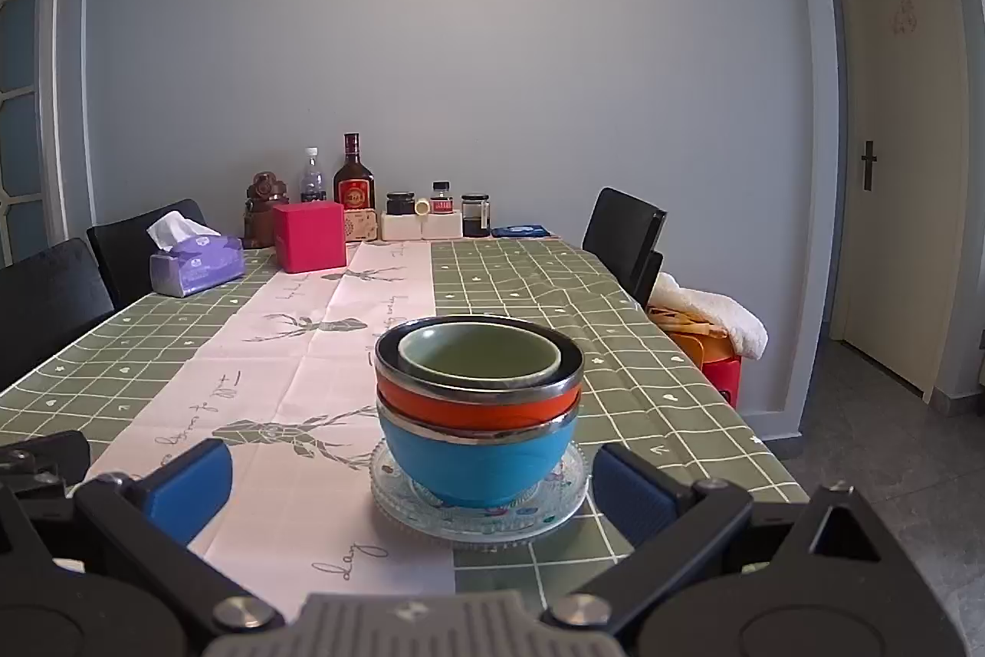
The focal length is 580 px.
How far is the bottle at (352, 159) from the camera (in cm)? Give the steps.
True span ≈ 18.4 cm
Edges: (351, 132), (355, 209)
Span in pixels = sqrt((355 - 351)^2 + (209 - 132)^2) = 77 px
Depth = focal length * true span / span in pixels = 580 * 18.4 / 77 = 138.6 cm
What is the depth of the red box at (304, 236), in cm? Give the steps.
True span ≈ 13.5 cm
Edges: (274, 240), (344, 233)
Span in pixels = sqrt((344 - 274)^2 + (240 - 233)^2) = 70 px
Depth = focal length * true span / span in pixels = 580 * 13.5 / 70 = 111.9 cm
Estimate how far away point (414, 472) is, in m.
0.34
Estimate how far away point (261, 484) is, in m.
0.41
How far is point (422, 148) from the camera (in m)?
1.37
